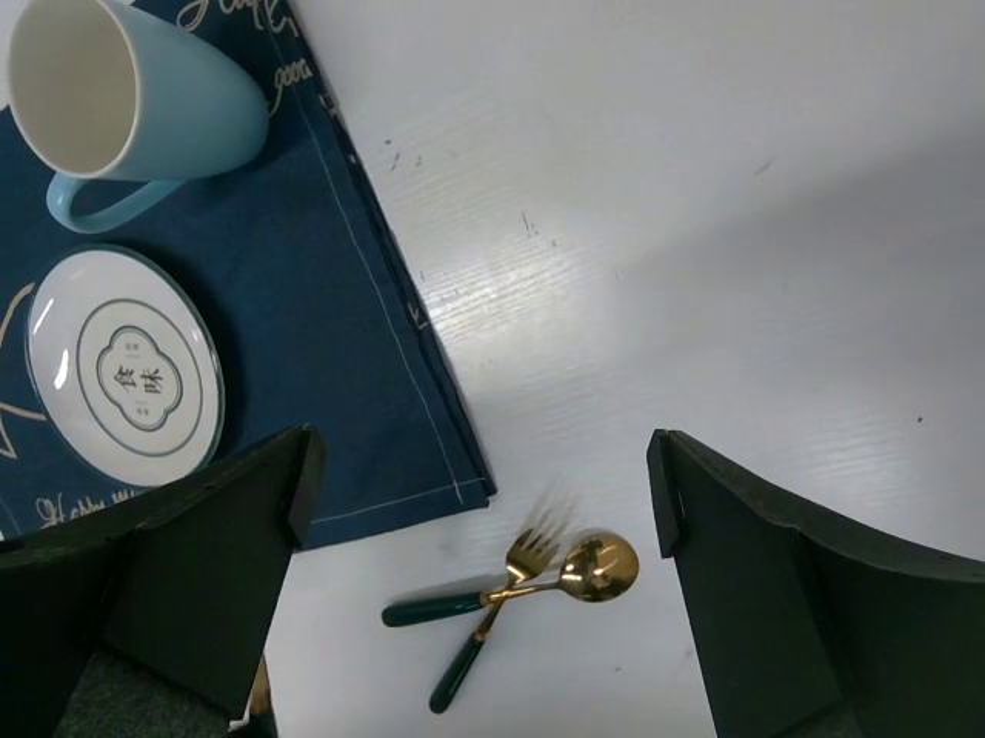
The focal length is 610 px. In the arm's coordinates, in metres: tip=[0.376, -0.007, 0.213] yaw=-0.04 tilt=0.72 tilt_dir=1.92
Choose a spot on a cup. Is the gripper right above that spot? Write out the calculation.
Cup: at (103, 65)
Spot straight below the gripper: (610, 328)
Error right in the image: about -0.240 m
Error up in the image: about 0.134 m
Image right, in the arm's axes = (cos(yaw), sin(yaw)) = (cos(-0.04), sin(-0.04)) = (0.999, -0.040)
Image up, in the arm's axes = (-sin(yaw), cos(yaw)) = (0.040, 0.999)
Move = error right * image right + error up * image up = -0.240 * (0.999, -0.040) + 0.134 * (0.040, 0.999) = (-0.234, 0.143) m
Goal = tip + move = (0.376, -0.007) + (-0.234, 0.143) = (0.142, 0.136) m
Distance to move = sqrt((-0.234)^2 + 0.143^2) = 0.274 m
Lined up (within 0.02 m)? 0.274 >= 0.02, so no
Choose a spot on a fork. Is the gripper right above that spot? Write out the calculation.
Fork: at (531, 552)
Spot straight below the gripper: (610, 328)
Error right in the image: about -0.042 m
Error up in the image: about -0.140 m
Image right, in the arm's axes = (cos(yaw), sin(yaw)) = (cos(-0.04), sin(-0.04)) = (0.999, -0.040)
Image up, in the arm's axes = (-sin(yaw), cos(yaw)) = (0.040, 0.999)
Move = error right * image right + error up * image up = -0.042 * (0.999, -0.040) + (-0.140) * (0.040, 0.999) = (-0.048, -0.138) m
Goal = tip + move = (0.376, -0.007) + (-0.048, -0.138) = (0.328, -0.145) m
Distance to move = sqrt((-0.048)^2 + (-0.138)^2) = 0.146 m
Lined up (within 0.02 m)? 0.146 >= 0.02, so no
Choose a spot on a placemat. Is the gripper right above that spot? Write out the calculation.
Placemat: at (279, 246)
Spot straight below the gripper: (610, 328)
Error right in the image: about -0.207 m
Error up in the image: about 0.044 m
Image right, in the arm's axes = (cos(yaw), sin(yaw)) = (cos(-0.04), sin(-0.04)) = (0.999, -0.040)
Image up, in the arm's axes = (-sin(yaw), cos(yaw)) = (0.040, 0.999)
Move = error right * image right + error up * image up = -0.207 * (0.999, -0.040) + 0.044 * (0.040, 0.999) = (-0.205, 0.052) m
Goal = tip + move = (0.376, -0.007) + (-0.205, 0.052) = (0.171, 0.045) m
Distance to move = sqrt((-0.205)^2 + 0.052^2) = 0.211 m
Lined up (within 0.02 m)? 0.211 >= 0.02, so no
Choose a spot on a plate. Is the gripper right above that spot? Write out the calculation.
Plate: at (120, 352)
Spot straight below the gripper: (610, 328)
Error right in the image: about -0.349 m
Error up in the image: about -0.032 m
Image right, in the arm's axes = (cos(yaw), sin(yaw)) = (cos(-0.04), sin(-0.04)) = (0.999, -0.040)
Image up, in the arm's axes = (-sin(yaw), cos(yaw)) = (0.040, 0.999)
Move = error right * image right + error up * image up = -0.349 * (0.999, -0.040) + (-0.032) * (0.040, 0.999) = (-0.350, -0.018) m
Goal = tip + move = (0.376, -0.007) + (-0.350, -0.018) = (0.026, -0.025) m
Distance to move = sqrt((-0.350)^2 + (-0.018)^2) = 0.350 m
Lined up (within 0.02 m)? 0.350 >= 0.02, so no
